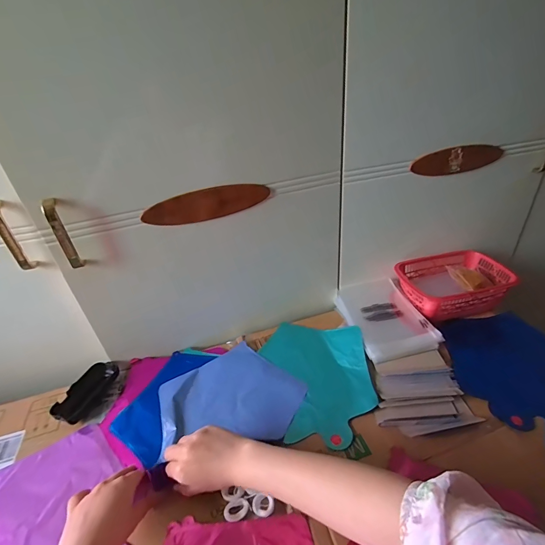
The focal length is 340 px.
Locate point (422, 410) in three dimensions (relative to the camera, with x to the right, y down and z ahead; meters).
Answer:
(0.232, 0.214, 0.516)

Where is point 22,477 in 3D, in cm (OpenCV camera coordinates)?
(-34.9, 28.7, 50.0)

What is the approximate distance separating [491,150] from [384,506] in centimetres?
66.8

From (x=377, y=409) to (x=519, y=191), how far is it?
62.2 cm

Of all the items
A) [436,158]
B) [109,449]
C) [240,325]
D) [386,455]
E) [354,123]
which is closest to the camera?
[386,455]

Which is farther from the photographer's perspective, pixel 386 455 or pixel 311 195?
pixel 311 195

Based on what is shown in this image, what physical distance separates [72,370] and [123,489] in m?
0.649

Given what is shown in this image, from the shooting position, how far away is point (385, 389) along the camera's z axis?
1.806ft

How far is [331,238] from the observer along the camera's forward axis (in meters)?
0.679

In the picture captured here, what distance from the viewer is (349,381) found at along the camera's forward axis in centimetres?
57.2

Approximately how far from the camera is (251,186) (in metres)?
0.534

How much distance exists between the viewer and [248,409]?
1.781 feet

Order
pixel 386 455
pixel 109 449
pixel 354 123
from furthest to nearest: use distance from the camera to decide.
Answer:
pixel 354 123
pixel 109 449
pixel 386 455

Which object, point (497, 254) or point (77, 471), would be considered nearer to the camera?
point (77, 471)

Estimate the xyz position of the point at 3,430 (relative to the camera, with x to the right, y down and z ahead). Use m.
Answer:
(-0.429, 0.255, 0.575)

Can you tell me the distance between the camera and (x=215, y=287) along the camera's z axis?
0.707 m

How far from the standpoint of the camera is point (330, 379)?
1.914 feet

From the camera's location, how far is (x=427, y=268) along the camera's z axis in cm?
76.6

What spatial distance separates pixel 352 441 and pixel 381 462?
1.79 inches

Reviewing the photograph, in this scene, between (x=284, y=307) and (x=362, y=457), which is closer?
(x=362, y=457)

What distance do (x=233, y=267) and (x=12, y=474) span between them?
1.519ft

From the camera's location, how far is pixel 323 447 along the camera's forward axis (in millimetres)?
483

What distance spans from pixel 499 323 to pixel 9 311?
42.58 inches
